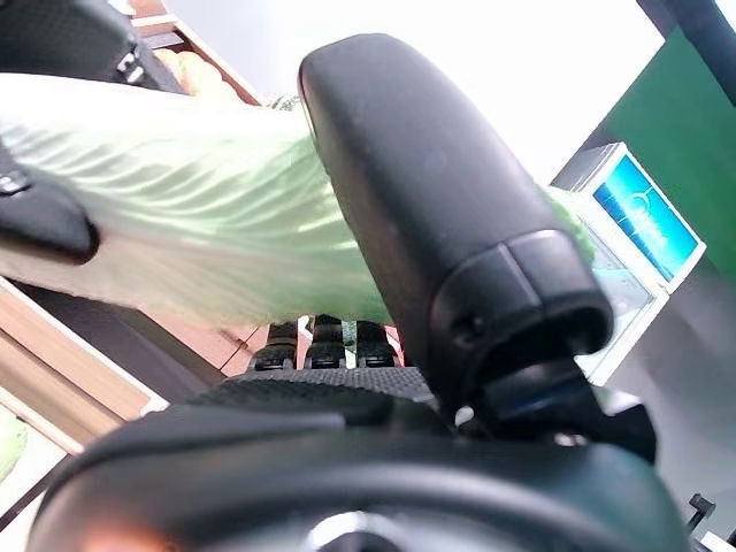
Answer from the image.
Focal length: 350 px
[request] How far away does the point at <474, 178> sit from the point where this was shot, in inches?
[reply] 2.4
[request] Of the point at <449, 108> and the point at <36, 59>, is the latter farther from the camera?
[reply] yes
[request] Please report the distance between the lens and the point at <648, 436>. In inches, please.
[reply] 2.2
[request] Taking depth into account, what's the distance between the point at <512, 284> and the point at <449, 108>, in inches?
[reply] 1.5
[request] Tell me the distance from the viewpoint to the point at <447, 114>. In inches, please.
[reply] 2.6
